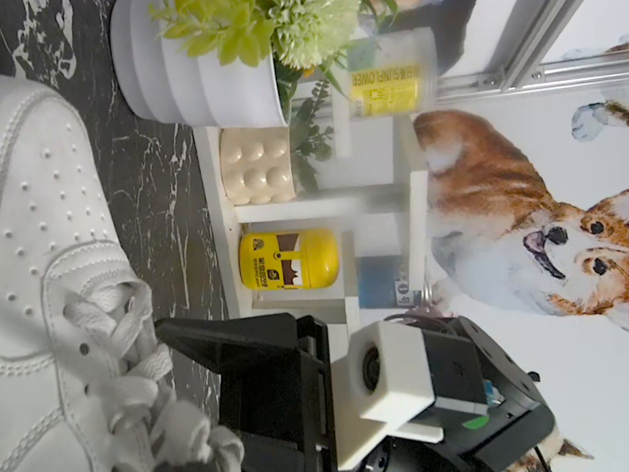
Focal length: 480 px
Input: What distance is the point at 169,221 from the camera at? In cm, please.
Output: 41.9 centimeters
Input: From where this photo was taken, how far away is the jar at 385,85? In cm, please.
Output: 53.2 centimeters
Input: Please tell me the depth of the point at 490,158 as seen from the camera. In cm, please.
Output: 87.2 centimeters
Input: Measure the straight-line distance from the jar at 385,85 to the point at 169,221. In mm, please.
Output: 267 millimeters
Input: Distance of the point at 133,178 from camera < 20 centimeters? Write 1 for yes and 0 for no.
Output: 0
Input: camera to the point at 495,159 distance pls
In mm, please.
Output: 873 millimeters
